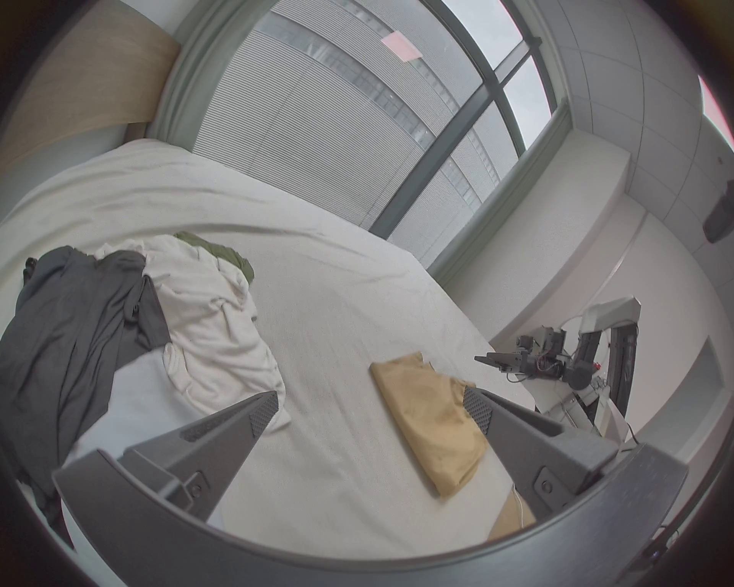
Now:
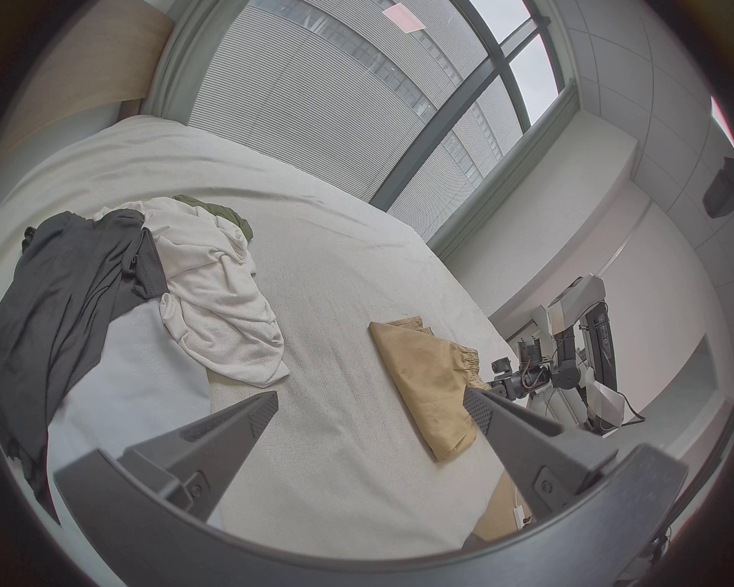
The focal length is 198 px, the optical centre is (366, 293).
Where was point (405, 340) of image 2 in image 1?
[406, 379]
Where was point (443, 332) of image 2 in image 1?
[444, 365]
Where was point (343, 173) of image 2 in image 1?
[343, 202]
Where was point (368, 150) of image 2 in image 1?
[368, 179]
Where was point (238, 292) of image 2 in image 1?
[240, 342]
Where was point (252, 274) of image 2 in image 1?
[253, 318]
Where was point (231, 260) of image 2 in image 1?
[232, 306]
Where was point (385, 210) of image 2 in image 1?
[386, 237]
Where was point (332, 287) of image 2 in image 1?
[332, 326]
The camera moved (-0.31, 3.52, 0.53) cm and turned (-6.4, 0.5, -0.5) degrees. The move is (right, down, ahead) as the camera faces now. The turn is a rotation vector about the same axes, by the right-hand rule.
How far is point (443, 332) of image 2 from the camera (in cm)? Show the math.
In image 1: (444, 365)
Lens distortion: small
Corrected for the turn = (444, 365) rotated by (6.4, -0.5, 0.5) degrees = (439, 341)
Shift in y = 341 − 332 = 9 px, too small to triangulate
Depth ≈ 55.0 cm
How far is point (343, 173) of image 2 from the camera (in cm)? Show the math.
In image 1: (343, 202)
Lens distortion: too large to triangulate
Depth ≈ 122.3 cm
